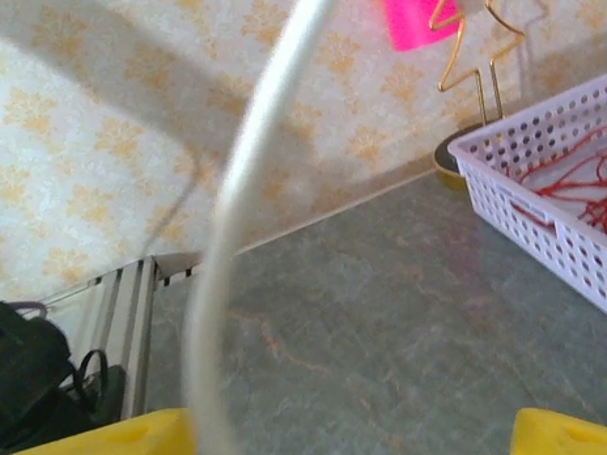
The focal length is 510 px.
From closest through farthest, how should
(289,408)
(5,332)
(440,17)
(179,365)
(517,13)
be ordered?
(5,332)
(289,408)
(179,365)
(440,17)
(517,13)

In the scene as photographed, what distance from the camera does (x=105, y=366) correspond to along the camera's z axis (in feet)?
1.55

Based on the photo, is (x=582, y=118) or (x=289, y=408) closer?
(x=289, y=408)

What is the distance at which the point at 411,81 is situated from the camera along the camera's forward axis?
26.22 inches

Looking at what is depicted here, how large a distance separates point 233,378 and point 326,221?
0.773ft

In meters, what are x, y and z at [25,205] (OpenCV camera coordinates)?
(-0.334, -0.026, 0.651)

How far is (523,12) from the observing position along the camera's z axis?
0.65 metres

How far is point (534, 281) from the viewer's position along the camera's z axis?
412 millimetres

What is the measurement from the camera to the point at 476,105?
69.5 centimetres

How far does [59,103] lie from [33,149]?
0.06 metres

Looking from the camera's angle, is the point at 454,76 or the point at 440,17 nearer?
the point at 440,17

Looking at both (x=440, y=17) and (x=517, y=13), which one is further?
(x=517, y=13)

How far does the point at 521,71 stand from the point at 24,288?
72.5 centimetres

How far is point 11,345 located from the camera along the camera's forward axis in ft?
1.17

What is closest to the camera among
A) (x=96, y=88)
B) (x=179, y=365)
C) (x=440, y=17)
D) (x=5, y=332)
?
(x=5, y=332)

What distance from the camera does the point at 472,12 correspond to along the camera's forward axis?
0.64 metres

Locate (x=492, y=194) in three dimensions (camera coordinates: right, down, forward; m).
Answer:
(0.172, -0.030, 0.451)

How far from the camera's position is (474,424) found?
1.068 ft

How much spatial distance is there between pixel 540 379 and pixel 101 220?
0.55 metres

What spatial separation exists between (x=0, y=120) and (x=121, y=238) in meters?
0.19

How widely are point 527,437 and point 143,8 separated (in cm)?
60.5

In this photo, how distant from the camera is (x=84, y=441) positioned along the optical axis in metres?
0.08

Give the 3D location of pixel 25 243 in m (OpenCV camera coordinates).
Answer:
(-0.346, 0.021, 0.672)
